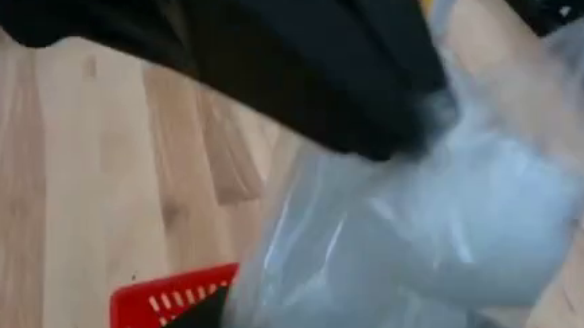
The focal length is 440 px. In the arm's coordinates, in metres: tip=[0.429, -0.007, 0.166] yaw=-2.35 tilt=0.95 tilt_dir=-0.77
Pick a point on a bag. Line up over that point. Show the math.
Bag: at (415, 246)
Spot straight below the gripper: (324, 300)
Offset right in the image ≈ 0.008 m
Offset up in the image ≈ -0.016 m, ignoring height (the point only appears above the landing spot because of the viewpoint)
Image right, in the arm's axes = (cos(yaw), sin(yaw)) = (cos(-2.35), sin(-2.35)) = (-0.703, -0.711)
Image up, in the arm's axes = (-sin(yaw), cos(yaw)) = (0.711, -0.703)
Move = offset right × image right + offset up × image up = 0.008 × (-0.703, -0.711) + (-0.016) × (0.711, -0.703) = (-0.017, 0.006) m
Goal = tip + move = (0.429, -0.007) + (-0.017, 0.006) = (0.412, -0.001) m
Distance to move = √((-0.017)² + 0.006²) = 0.018 m
Lined up already (within 0.02 m)? 0.018 < 0.02, so yes
